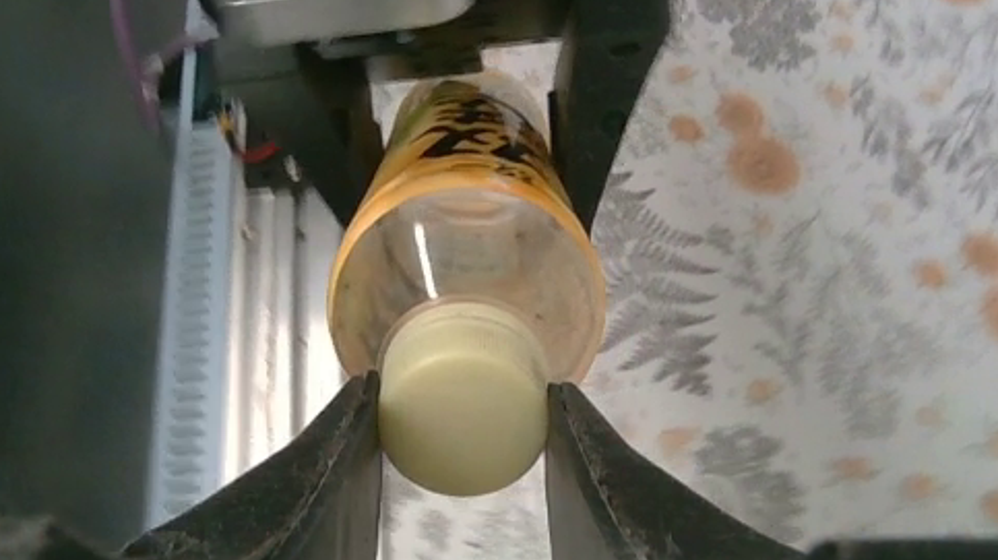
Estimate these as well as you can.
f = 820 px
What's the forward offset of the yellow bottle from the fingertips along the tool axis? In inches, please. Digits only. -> 1.6
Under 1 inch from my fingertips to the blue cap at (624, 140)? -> not in the image
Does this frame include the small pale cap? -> yep
